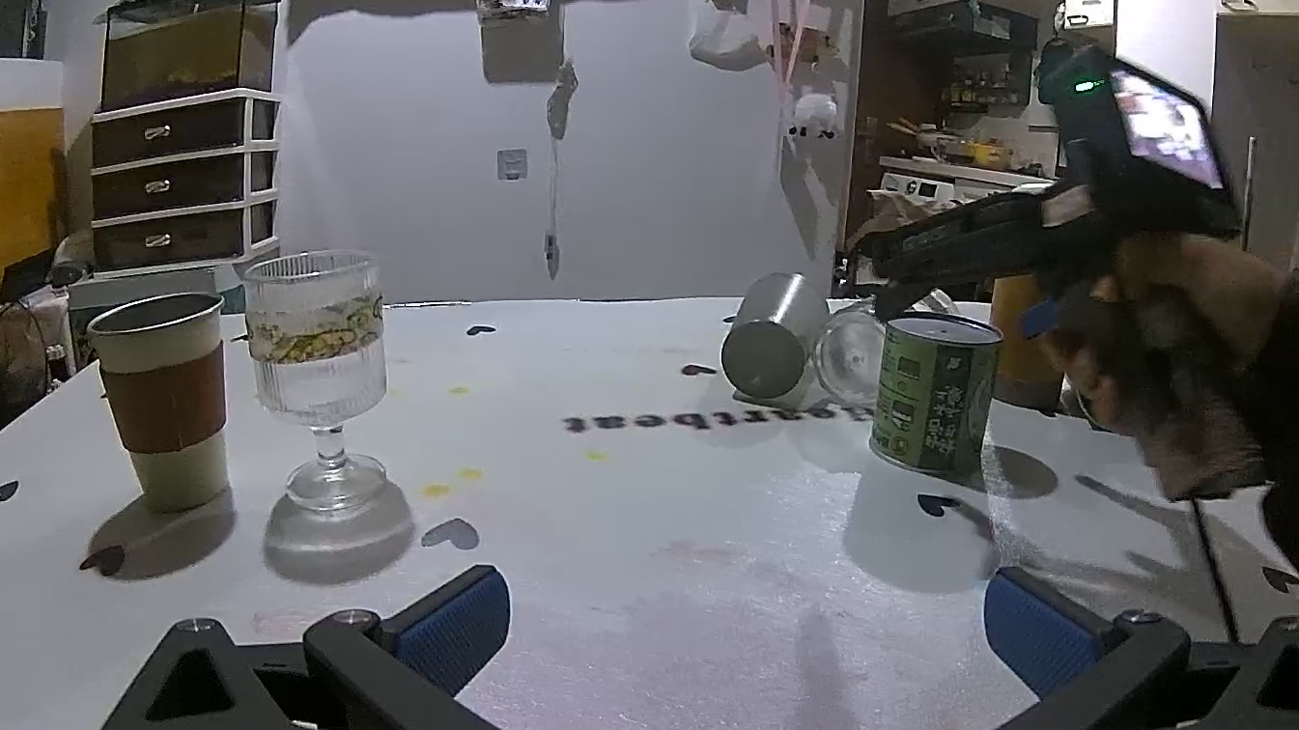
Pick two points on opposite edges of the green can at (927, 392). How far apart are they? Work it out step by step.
Real size ≈ 6.4 cm
Opposite edges: (879, 384), (989, 403)
Size in pixels = √((989 − 879)² + (403 − 384)²) = 112 px
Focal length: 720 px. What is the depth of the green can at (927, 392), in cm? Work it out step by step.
Distance from the camera = focal length × real size ÷ size in pixels = 720 × 6.4 ÷ 112 = 41.1 cm
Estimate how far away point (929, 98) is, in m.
3.343
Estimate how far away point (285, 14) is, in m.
0.952
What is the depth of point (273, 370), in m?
0.278
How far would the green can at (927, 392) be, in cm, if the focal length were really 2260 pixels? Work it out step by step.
Distance from the camera = focal length × real size ÷ size in pixels = 2260 × 6.4 ÷ 112 = 129.1 cm
